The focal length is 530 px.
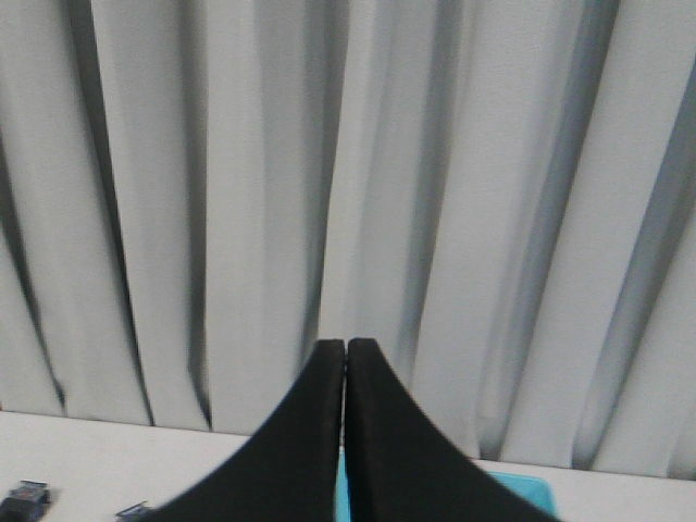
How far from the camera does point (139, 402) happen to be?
0.695 meters

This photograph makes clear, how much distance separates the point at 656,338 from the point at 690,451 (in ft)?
0.623

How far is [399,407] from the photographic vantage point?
0.278 feet

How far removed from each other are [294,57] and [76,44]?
21.8 centimetres

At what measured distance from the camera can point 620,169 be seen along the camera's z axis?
0.483 m

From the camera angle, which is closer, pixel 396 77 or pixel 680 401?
pixel 396 77

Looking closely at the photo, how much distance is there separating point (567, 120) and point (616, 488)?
44.7cm

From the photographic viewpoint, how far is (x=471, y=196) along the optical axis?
20.12 inches

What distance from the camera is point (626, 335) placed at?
0.598m

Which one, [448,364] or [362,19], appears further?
[448,364]

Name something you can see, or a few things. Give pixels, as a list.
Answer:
- box (519, 486)

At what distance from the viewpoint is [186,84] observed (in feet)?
1.721

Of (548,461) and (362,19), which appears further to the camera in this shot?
(548,461)

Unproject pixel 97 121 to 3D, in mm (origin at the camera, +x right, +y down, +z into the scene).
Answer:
(-255, -131, 557)

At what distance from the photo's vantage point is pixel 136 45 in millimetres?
484

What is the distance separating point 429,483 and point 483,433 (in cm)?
66.5

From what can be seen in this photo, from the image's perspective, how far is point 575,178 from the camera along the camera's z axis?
1.656ft

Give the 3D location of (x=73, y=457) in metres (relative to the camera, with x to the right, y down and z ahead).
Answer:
(-0.329, 0.254, 0.657)
